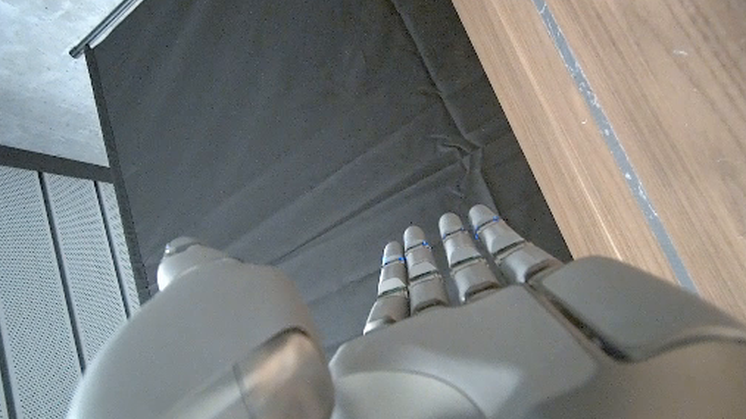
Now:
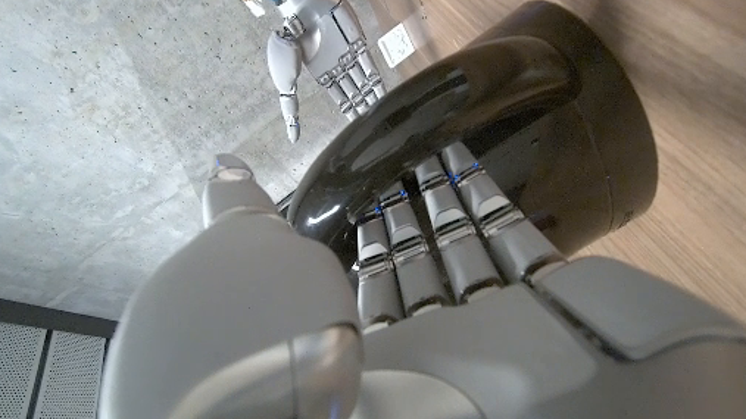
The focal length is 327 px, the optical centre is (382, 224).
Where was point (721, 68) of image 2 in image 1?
out of view
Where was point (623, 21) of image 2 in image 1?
out of view
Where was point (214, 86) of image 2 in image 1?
out of view
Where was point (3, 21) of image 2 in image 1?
out of view
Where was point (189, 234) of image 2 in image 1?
[29, 11]
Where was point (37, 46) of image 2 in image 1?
out of view
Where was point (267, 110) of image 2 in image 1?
out of view
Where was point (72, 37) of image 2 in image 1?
out of view
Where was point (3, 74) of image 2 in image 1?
out of view
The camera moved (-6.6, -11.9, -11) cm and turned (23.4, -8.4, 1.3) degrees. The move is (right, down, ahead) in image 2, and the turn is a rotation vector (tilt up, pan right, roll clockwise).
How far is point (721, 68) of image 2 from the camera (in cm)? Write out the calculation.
In image 1: out of view, so can't triangulate
Estimated depth ~ 12.1 cm
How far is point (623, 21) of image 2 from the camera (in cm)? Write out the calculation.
In image 1: out of view, so can't triangulate
Estimated depth ~ 15.2 cm
